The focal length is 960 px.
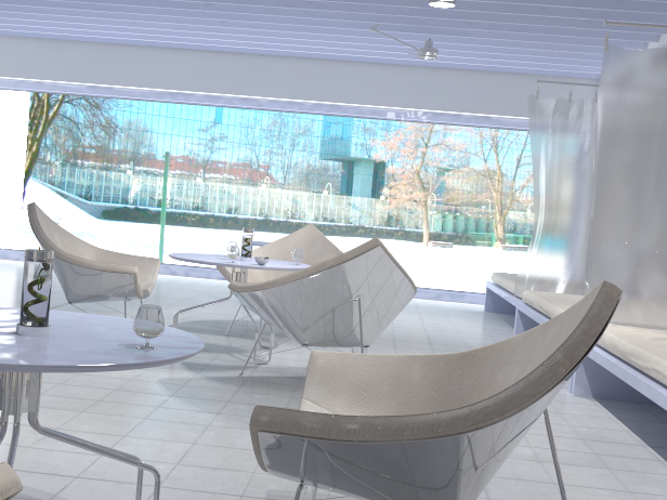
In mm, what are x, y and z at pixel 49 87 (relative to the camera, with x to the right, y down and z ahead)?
(-3135, -1798, 10463)

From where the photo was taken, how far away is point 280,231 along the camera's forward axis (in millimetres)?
12041

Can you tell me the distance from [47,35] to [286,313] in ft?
22.9

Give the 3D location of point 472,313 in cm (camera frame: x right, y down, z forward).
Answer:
(133, 60, 924)

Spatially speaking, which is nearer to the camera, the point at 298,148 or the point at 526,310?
the point at 526,310

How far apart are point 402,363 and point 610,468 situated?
1.37m

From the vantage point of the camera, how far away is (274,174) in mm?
12018

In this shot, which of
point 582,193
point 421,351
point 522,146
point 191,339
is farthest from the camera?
point 522,146

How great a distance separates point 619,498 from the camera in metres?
3.21

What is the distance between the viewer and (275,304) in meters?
4.47

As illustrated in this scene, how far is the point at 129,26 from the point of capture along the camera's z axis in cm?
917

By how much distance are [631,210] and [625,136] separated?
1.27ft

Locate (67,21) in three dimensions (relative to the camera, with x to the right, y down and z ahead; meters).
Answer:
(-2.58, -2.22, 9.20)

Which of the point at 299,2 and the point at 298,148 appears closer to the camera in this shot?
the point at 299,2

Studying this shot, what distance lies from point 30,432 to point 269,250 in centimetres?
344

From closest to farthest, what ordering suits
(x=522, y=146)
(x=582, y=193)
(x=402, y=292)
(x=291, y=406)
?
(x=291, y=406) < (x=402, y=292) < (x=582, y=193) < (x=522, y=146)

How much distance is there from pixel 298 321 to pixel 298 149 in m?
7.67

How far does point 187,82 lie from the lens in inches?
404

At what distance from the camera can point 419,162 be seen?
39.1ft

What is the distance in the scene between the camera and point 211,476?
2.99 meters

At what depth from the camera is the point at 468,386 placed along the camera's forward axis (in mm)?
2510

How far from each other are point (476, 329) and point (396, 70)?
3.43 meters

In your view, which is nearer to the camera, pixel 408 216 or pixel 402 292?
pixel 402 292
